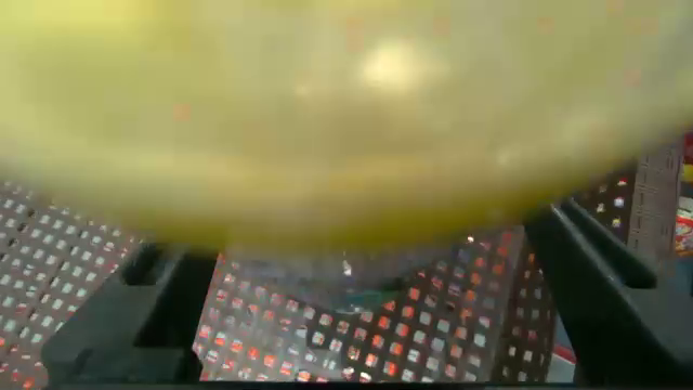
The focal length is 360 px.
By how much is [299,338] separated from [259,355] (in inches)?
0.96

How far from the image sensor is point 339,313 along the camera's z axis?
20.0cm

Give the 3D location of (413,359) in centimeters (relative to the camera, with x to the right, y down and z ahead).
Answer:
(3.6, 8.6, 18.9)

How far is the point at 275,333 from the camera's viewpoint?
0.656 ft

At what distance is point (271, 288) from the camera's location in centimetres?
20.7

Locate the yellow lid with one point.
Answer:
(347, 109)

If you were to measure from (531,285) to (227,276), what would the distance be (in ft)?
0.562

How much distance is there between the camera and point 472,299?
192 millimetres

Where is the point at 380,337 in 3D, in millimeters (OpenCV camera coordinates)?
(19, 76, 194)

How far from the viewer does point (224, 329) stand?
0.203 metres

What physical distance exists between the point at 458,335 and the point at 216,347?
0.136 m

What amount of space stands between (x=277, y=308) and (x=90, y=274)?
124 millimetres

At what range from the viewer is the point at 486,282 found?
0.193 metres

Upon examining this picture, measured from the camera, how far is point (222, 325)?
204 mm

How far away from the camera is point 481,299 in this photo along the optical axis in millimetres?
191
